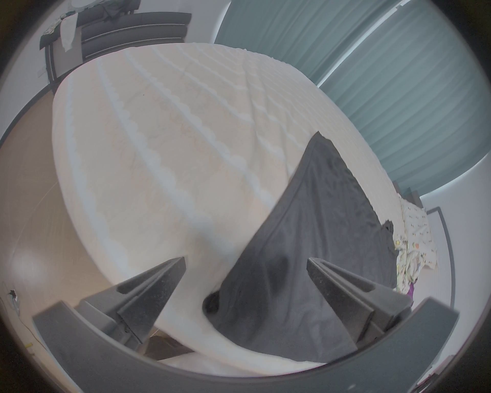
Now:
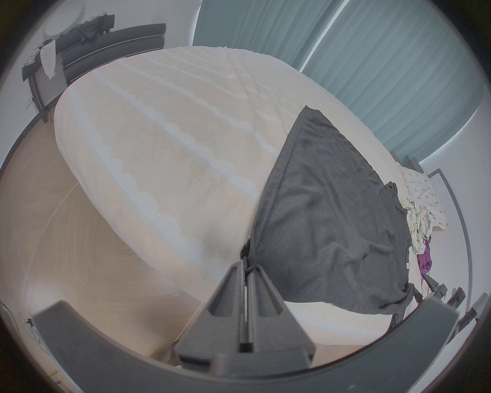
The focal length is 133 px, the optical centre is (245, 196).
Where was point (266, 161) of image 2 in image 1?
[254, 213]
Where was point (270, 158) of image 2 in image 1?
[260, 209]
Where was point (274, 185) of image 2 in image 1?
[255, 249]
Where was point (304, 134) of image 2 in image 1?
[310, 172]
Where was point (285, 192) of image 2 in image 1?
[267, 256]
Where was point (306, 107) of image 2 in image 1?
[318, 133]
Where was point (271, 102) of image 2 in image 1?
[279, 127]
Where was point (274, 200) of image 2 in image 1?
[251, 267]
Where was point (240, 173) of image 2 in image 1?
[219, 229]
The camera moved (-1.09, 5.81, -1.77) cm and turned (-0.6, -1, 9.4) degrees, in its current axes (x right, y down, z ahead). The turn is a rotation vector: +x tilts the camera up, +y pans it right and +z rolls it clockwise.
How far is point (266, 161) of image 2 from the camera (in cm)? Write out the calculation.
Match in image 1: (254, 213)
Lens distortion: small
Corrected for the turn = (254, 213) rotated by (0.6, 1, -9.4) degrees = (259, 210)
Disparity in y = 210 - 161 = 49 px
Pixels from centre = 210 - 196 = 14 px
Depth = (focal length * move down - pixels from centre * move ahead) / disparity = (133 * 5.81 - 14 * (-1.77)) / 49 = (772.73 - (-24.78)) / 49 = 797.51 / 49 = 16.3 cm
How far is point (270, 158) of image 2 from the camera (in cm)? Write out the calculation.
Match in image 1: (260, 209)
Lens distortion: small
Corrected for the turn = (260, 209) rotated by (0.6, 1, -9.4) degrees = (264, 205)
Disparity in y = 205 - 158 = 47 px
Pixels from centre = 205 - 196 = 9 px
Depth = (focal length * move down - pixels from centre * move ahead) / disparity = (133 * 5.81 - 9 * (-1.77)) / 47 = (772.73 - (-15.93)) / 47 = 788.66 / 47 = 16.8 cm
